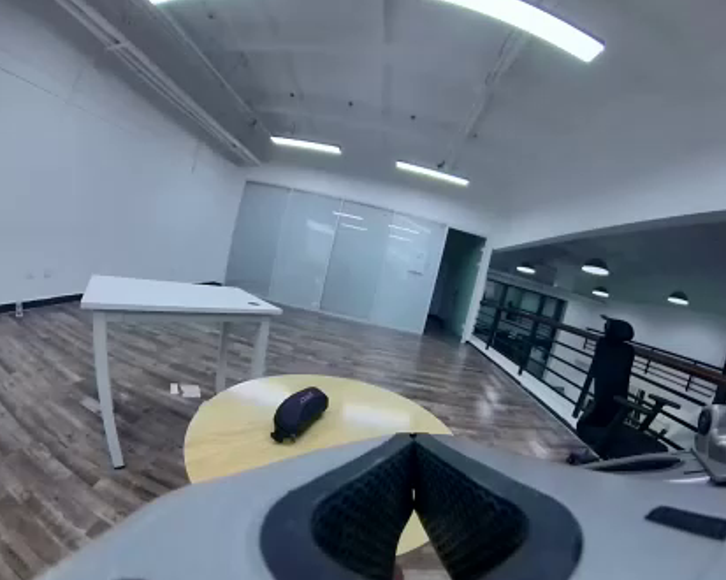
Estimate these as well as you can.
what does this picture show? A gripper's-eye view of a mostly empty office with a dark zip-style case on a round yellow table and a white desk nearby.
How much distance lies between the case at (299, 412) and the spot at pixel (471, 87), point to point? 4.16 m
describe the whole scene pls It's a wide-angle, tilted view of a sparse indoor space with wood-look flooring, white walls and strip lights on the ceiling. A white desk and a round yellow table holding a dark case are in front of the gripper, with frosted glass panels at the back. On the right, a black office chair sits by a dark railing, with dome-shaped hanging lamps beyond it.
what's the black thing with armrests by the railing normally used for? Sitting at a desk
